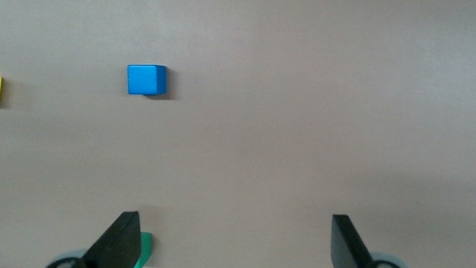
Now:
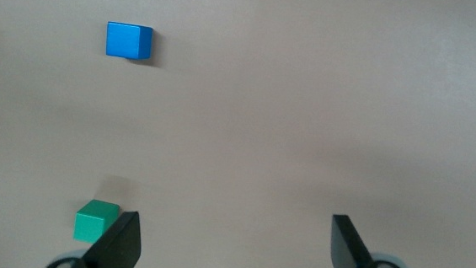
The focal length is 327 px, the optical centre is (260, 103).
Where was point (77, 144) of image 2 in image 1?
[108, 180]
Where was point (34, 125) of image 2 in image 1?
[69, 167]
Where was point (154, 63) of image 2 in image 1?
[171, 97]
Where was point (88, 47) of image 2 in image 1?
[111, 90]
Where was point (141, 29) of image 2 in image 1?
[156, 67]
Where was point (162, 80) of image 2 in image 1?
[179, 111]
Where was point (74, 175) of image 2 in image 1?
[108, 210]
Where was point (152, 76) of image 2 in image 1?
[170, 108]
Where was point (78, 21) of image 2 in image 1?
[101, 69]
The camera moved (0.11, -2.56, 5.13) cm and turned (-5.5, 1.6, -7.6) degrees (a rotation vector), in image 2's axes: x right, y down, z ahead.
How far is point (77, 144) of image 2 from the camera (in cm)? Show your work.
Match in image 1: (108, 180)
Lens distortion: small
With the camera's turn undone = (108, 180) rotated by (5.5, -1.6, 7.6) degrees = (92, 127)
Shift in y = 127 - 144 = -17 px
Pixels from centre = 127 - 103 = 24 px
Depth = (focal length × move down - pixels from centre × move ahead) / shift = (327 × (-2.56) - 24 × 5.13) / (-17) = (-837.12 - 123.12) / (-17) = -960.24 / (-17) = 56.5 cm
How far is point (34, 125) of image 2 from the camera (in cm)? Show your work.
Match in image 1: (69, 167)
Lens distortion: small
With the camera's turn undone = (69, 167) rotated by (5.5, -1.6, 7.6) degrees = (54, 109)
Shift in x = 54 - 34 = 20 px
Pixels from centre = 54 - 260 = -206 px
Depth = (focal length × move right - pixels from centre × move ahead) / shift = (327 × 0.11 - (-206) × 5.13) / 20 = (35.97 - (-1056.78)) / 20 = 1092.75 / 20 = 54.6 cm
